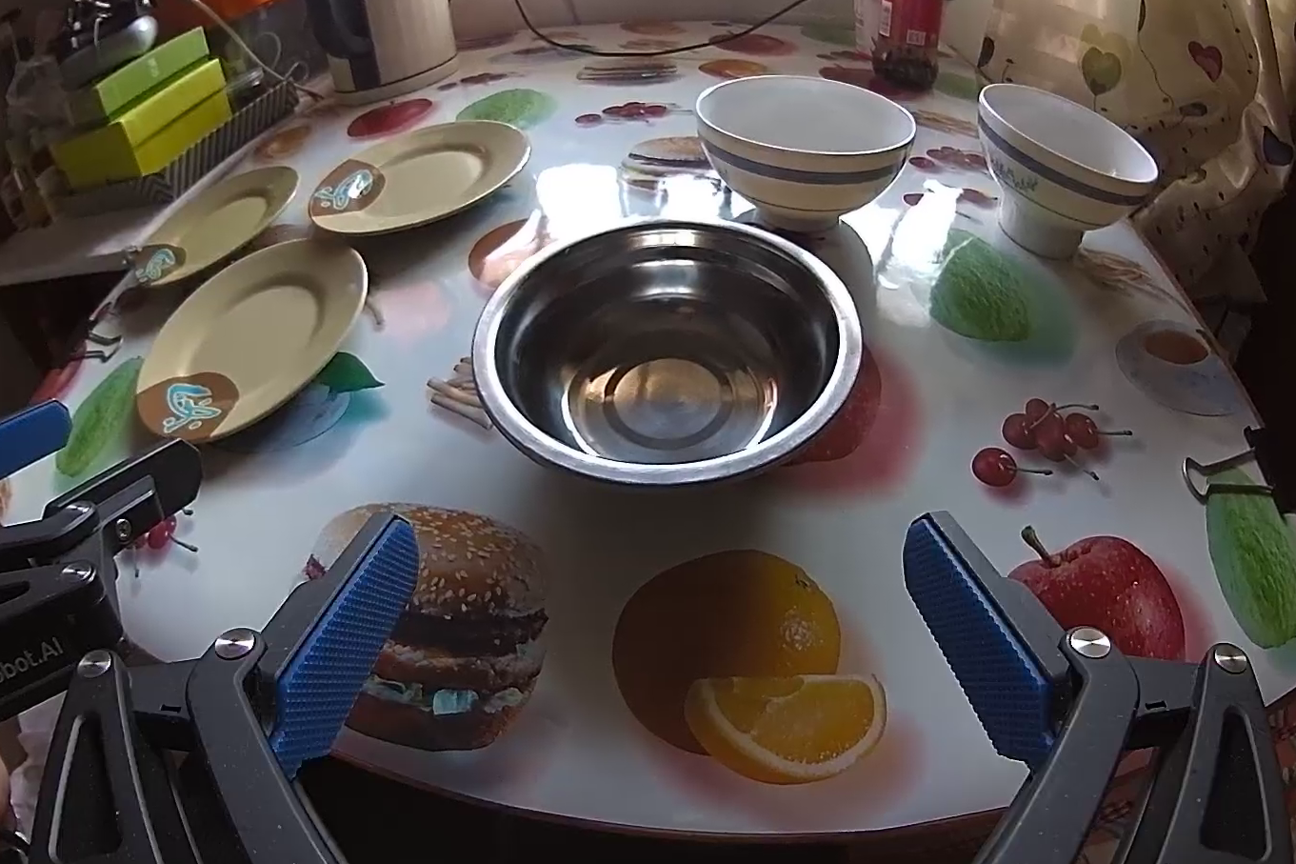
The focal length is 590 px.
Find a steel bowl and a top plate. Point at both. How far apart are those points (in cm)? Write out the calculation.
Steel bowl: at (659, 351), depth ≈ 23.3 cm
Top plate: at (215, 223), depth ≈ 34.4 cm
Gap across the image ≈ 34.8 cm
Depth gap = 34.4 - 23.3 = 11.1 cm
Total distance = √(gap across the image² + depth gap²) = √(34.8² + 11.1²) = 36.5 cm
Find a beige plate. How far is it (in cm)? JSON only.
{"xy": [421, 175], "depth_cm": 35.1}
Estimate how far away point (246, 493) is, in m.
0.189
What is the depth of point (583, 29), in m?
0.648
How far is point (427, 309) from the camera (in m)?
0.265
